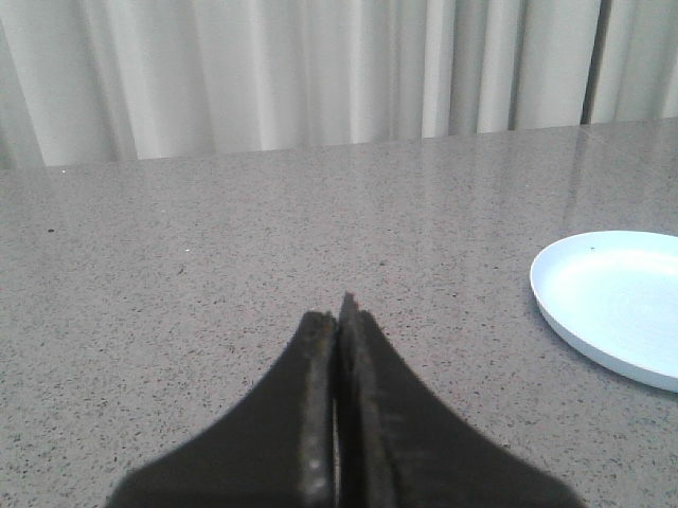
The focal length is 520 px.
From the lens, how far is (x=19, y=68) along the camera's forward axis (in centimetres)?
66.8

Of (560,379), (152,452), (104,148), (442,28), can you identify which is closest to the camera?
(152,452)

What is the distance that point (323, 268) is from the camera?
0.46 m

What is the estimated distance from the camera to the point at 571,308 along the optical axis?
1.285ft

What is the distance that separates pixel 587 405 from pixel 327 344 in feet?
0.89

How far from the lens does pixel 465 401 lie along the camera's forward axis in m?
0.32

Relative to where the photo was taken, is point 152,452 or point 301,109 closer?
point 152,452

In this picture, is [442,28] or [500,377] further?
[442,28]

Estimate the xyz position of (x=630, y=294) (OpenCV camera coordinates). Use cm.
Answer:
(22.5, 5.0, 40.4)

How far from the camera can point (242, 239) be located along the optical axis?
0.52 metres

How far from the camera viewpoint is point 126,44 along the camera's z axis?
66.8cm

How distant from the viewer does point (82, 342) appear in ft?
1.27

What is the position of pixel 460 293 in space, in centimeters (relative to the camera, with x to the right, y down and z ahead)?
(9.7, 5.1, 41.9)

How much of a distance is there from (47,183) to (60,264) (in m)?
0.24

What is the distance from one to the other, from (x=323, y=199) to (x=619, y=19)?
1.647 ft

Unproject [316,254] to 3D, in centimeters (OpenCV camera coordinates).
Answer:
(-2.2, 2.2, 48.5)

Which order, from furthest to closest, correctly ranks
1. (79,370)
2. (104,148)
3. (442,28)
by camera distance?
1. (104,148)
2. (442,28)
3. (79,370)

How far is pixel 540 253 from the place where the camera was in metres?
0.43

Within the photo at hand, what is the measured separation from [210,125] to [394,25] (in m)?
0.29

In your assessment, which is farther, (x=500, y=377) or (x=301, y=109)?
(x=301, y=109)

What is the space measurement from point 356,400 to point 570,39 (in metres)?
0.79

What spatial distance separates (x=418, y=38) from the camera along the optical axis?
72.3cm

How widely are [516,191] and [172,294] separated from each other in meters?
0.39
